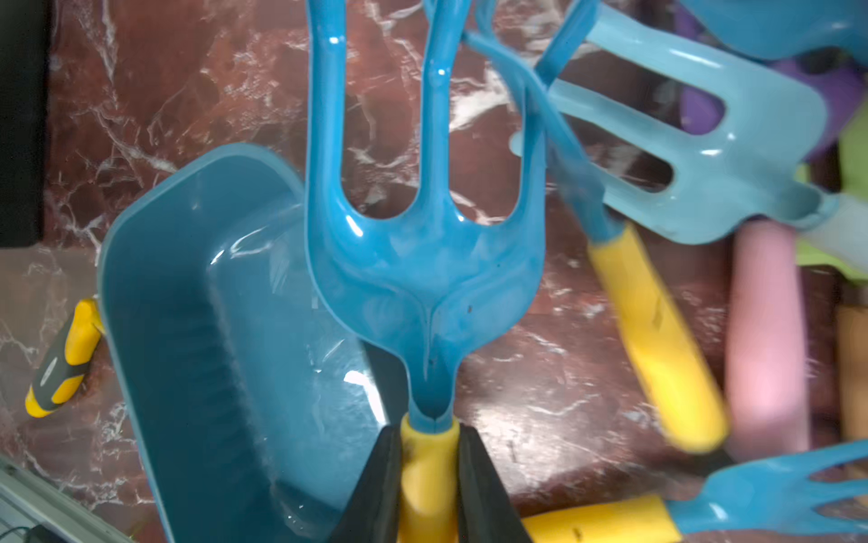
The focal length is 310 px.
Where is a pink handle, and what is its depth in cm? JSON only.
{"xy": [766, 376], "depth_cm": 12.8}
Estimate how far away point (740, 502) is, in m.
0.13
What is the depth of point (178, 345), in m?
0.21
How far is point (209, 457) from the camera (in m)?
0.21
